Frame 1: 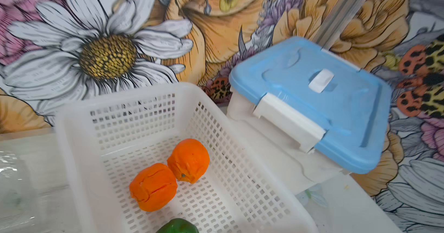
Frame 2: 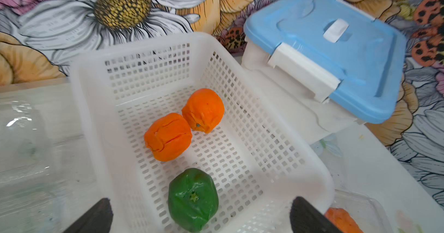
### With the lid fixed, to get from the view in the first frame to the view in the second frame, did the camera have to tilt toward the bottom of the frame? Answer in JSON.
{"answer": "yes"}

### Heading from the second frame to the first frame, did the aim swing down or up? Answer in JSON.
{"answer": "up"}

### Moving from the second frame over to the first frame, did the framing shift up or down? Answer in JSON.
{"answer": "up"}

